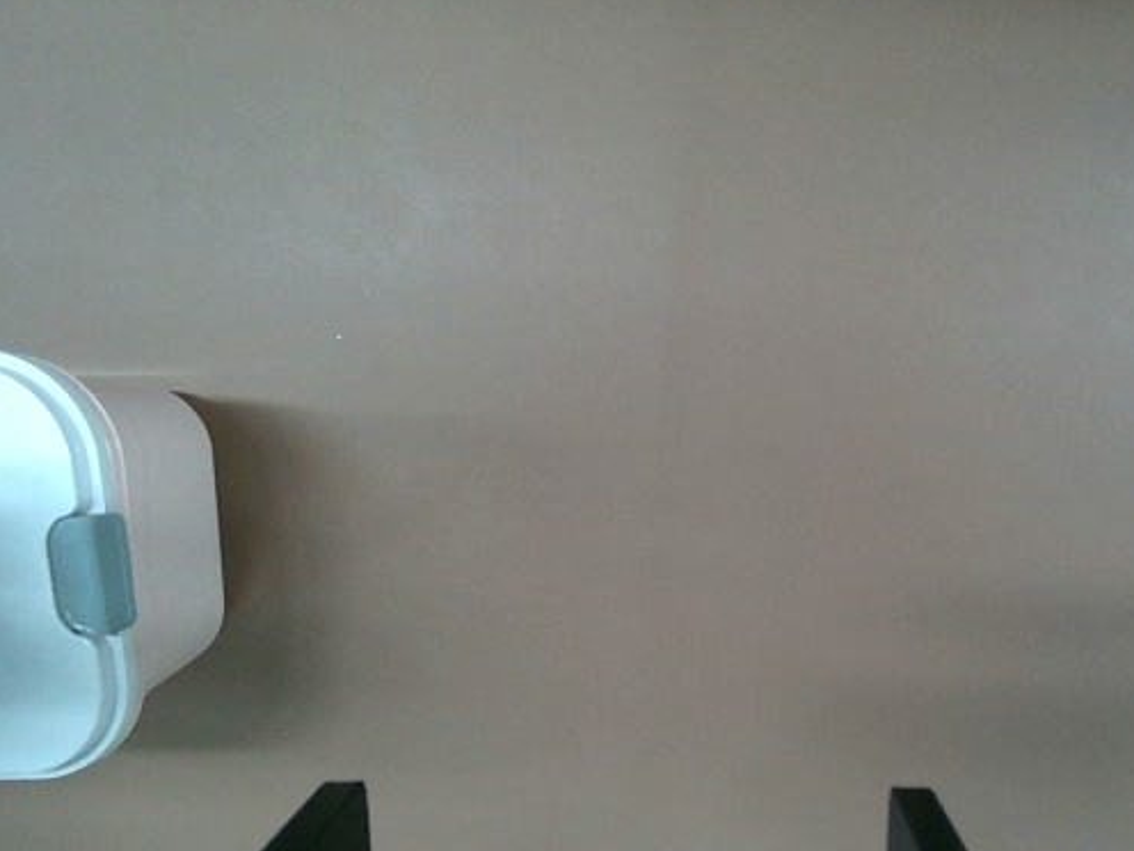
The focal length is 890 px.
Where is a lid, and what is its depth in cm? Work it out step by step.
Pixel: (46, 605)
Edge pixels: (49, 367), (49, 776)
Span in the image = 776 − 367 = 409 px
True span ≈ 22.2 cm
Distance = focal length × true span / span in the image = 890 × 22.2 / 409 = 48.3 cm
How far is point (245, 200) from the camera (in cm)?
58.4
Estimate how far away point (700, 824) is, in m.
0.64
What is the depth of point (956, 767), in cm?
62.1
